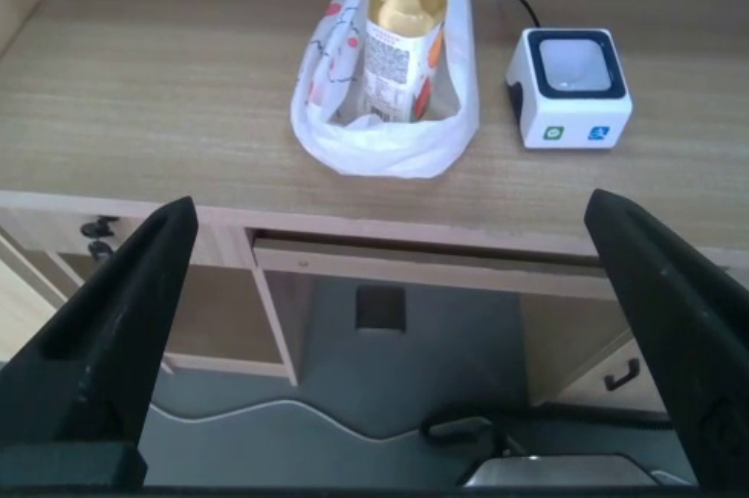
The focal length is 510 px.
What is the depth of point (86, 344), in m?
0.086
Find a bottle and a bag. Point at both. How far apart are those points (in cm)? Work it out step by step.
Bottle: pixel (408, 0), depth: about 40.6 cm
Bag: pixel (364, 145), depth: about 42.2 cm
Gap in the image plane: about 12.0 cm
Depth gap = 42.2 - 40.6 = 1.6 cm
Distance = sqrt(gap in the image plane^2 + depth gap^2) = sqrt(12.0^2 + 1.6^2) = 12.1 cm
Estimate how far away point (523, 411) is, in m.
1.058
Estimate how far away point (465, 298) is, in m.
1.213
